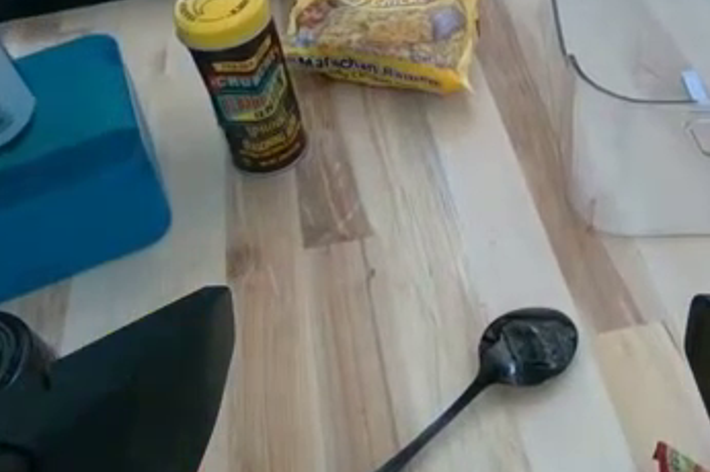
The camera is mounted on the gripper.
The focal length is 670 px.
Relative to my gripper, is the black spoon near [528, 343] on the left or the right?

Aligning the TCP with the black spoon near [528, 343] requires a shift to the right.

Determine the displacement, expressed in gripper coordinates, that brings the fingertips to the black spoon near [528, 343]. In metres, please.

The hand-frame displacement from the fingertips to the black spoon near [528, 343] is 0.048 metres to the right, 0.115 metres down and 0.177 metres forward.

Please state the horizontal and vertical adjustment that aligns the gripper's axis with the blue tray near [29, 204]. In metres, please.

The alignment correction needed for the blue tray near [29, 204] in the gripper frame is 0.194 metres to the left and 0.057 metres down.

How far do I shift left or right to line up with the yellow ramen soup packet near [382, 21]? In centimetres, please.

To be in line with the yellow ramen soup packet near [382, 21], the fingertips should slide 2.4 centimetres to the left.

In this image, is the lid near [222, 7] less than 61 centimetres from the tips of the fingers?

Yes

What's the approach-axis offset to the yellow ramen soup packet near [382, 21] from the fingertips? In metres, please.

Looking down the gripper's axis, the fingertips are behind the yellow ramen soup packet near [382, 21] by 0.345 metres.

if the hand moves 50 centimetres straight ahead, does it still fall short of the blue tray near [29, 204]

No

